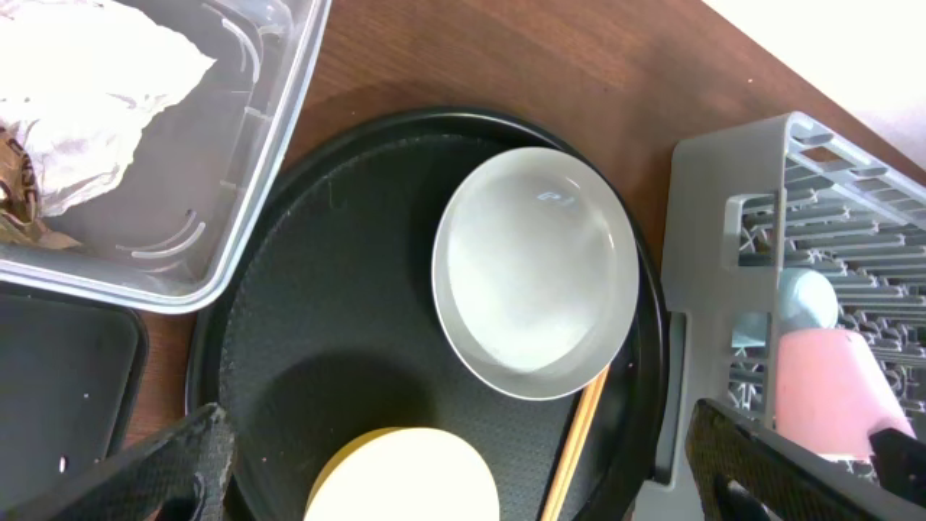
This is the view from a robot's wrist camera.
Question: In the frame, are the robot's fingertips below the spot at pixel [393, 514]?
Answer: no

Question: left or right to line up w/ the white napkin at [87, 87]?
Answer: left

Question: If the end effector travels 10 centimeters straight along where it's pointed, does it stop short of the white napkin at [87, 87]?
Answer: yes

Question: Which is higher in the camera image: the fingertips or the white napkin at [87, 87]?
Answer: the white napkin at [87, 87]

